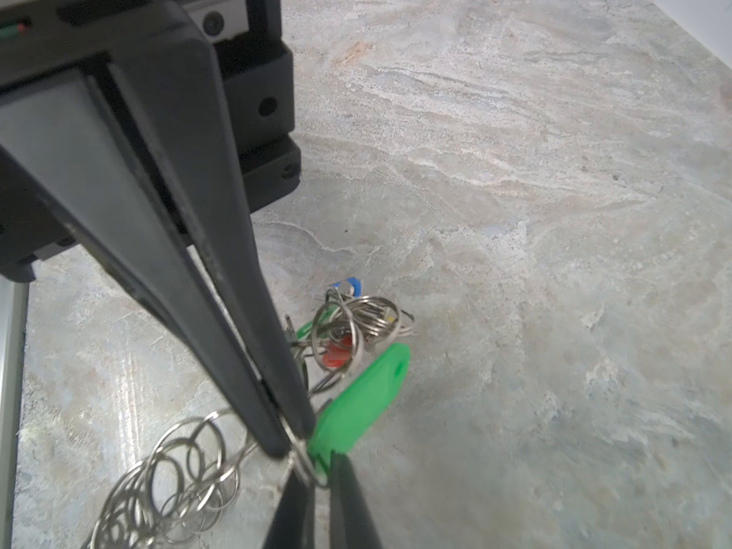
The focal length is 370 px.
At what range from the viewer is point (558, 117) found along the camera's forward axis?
0.380 metres

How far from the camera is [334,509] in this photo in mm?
77

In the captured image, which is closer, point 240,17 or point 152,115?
point 152,115

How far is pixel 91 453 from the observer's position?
0.654 ft

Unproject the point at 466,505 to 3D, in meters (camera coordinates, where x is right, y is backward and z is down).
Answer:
(0.055, -0.221, 0.122)

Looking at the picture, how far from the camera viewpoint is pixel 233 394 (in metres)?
0.067

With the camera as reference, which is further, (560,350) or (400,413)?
(560,350)

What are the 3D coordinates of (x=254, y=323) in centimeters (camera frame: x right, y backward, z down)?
(-2.2, -7.1, 0.9)

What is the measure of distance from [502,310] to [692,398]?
0.126 m

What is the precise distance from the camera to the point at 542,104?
0.386m

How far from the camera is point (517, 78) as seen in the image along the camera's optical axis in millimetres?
399

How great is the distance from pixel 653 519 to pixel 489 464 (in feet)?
0.304

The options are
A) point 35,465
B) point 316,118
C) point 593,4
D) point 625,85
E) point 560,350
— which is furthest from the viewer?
point 593,4

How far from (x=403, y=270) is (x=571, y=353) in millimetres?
123

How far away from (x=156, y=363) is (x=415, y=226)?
0.208 meters

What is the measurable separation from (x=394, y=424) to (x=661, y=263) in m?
0.246

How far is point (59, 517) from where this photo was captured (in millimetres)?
184

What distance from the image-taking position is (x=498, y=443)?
0.239 meters

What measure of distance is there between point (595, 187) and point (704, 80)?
220 mm

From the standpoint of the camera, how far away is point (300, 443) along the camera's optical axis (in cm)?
8.4

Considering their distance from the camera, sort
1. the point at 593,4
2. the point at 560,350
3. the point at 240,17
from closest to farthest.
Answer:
the point at 240,17
the point at 560,350
the point at 593,4

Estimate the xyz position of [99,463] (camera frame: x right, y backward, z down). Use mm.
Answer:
(-153, -198, 101)

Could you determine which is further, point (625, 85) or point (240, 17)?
point (625, 85)
